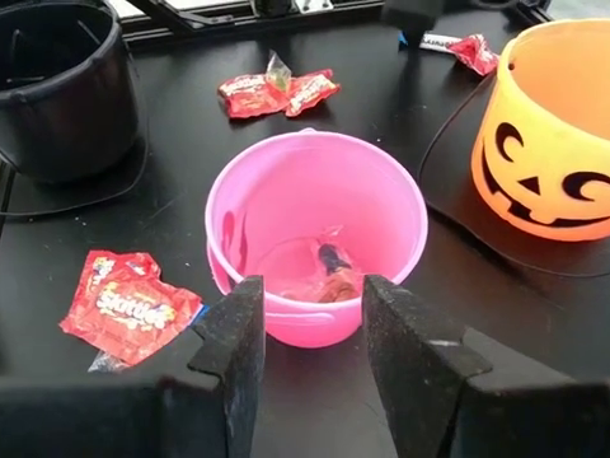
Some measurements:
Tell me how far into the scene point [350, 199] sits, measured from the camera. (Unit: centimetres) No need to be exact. 35 cm or so.
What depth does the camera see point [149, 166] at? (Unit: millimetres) It's roughly 449 mm from the lens.
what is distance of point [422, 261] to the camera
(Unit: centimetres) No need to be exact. It's about 39 cm away.
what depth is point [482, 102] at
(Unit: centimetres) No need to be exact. About 52 cm from the camera.
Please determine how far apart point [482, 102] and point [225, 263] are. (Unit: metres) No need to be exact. About 0.42 m apart.
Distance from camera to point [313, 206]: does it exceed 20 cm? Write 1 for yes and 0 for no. 1
